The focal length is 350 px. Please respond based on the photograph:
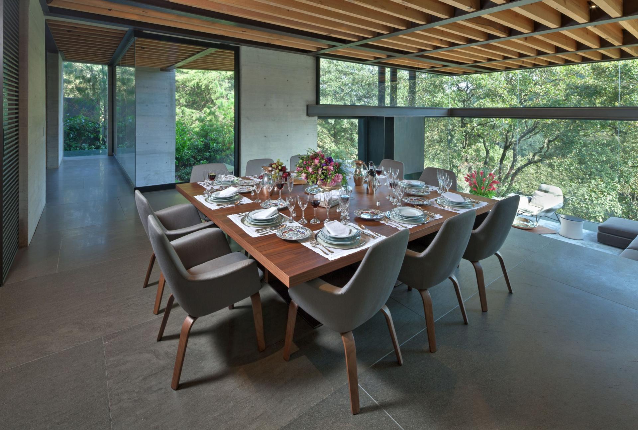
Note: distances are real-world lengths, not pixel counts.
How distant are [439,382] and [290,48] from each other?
18.9ft

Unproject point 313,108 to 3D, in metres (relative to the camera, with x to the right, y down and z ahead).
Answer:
(-0.11, -2.00, 6.64)

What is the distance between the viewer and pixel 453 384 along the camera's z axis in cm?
184

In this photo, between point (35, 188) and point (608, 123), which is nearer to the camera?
point (35, 188)

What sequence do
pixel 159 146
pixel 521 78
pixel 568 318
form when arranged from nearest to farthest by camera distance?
pixel 568 318 → pixel 159 146 → pixel 521 78

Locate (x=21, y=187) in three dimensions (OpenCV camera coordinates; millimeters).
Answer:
(-2936, -274, 3488)

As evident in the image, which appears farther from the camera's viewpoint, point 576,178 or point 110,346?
point 576,178

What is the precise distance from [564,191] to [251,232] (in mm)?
7372

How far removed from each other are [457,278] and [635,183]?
216 inches

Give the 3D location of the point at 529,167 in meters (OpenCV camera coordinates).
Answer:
(4.52, -1.01, 7.58)

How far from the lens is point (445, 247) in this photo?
6.46ft

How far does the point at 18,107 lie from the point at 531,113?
314 inches

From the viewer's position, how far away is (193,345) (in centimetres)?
210

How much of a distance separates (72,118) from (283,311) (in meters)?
10.3

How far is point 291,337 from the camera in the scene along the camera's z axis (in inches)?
76.1

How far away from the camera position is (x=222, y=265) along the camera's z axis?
217cm

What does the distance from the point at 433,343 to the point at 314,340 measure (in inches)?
27.9

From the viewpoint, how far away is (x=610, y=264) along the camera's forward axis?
3.46 m

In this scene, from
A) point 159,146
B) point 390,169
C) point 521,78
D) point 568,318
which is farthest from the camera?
point 521,78

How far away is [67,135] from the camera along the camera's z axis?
9.82 m

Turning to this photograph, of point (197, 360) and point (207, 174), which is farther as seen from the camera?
point (207, 174)

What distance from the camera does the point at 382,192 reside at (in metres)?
3.21

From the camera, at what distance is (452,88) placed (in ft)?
27.5
